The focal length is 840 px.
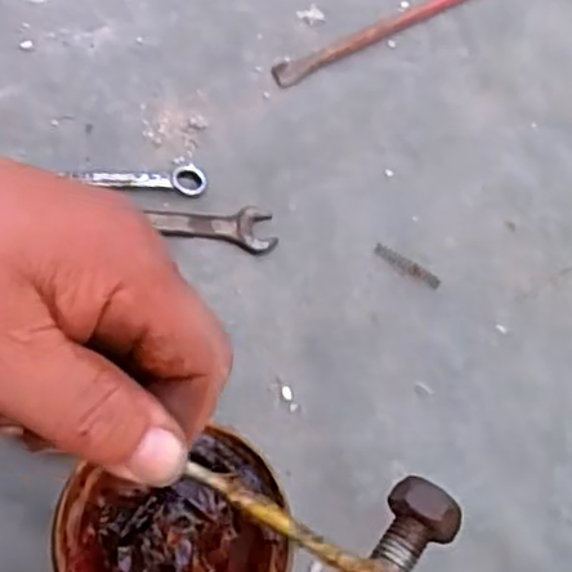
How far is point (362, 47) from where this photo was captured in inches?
28.83

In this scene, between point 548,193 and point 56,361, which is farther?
point 548,193

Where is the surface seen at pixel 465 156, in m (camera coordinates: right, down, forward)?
(0.148, -0.109, 0.707)

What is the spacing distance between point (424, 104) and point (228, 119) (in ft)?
0.560

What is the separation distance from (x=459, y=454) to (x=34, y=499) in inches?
11.58

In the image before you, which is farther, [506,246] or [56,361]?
[506,246]

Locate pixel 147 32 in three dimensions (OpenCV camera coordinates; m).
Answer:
(-0.120, -0.220, 0.706)

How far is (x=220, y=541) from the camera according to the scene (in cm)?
45.8

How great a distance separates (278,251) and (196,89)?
15.9 centimetres

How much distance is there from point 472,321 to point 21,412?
489mm

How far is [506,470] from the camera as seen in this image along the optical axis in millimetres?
602

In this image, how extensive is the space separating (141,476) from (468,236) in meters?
0.501

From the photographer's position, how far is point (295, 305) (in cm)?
63.1

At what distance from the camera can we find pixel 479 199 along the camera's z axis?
2.272 feet

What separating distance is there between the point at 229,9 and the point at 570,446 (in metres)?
0.449

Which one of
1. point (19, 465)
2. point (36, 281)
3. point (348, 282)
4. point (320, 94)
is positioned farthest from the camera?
point (320, 94)

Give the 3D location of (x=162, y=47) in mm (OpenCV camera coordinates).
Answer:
(-107, -207, 705)

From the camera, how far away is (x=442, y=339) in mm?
637

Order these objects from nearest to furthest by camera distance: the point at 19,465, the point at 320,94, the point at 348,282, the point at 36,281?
1. the point at 36,281
2. the point at 19,465
3. the point at 348,282
4. the point at 320,94

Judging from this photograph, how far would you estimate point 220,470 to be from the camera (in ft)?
1.531

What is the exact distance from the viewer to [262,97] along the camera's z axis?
0.698 m

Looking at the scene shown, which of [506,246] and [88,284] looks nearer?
[88,284]

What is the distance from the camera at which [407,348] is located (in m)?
0.628
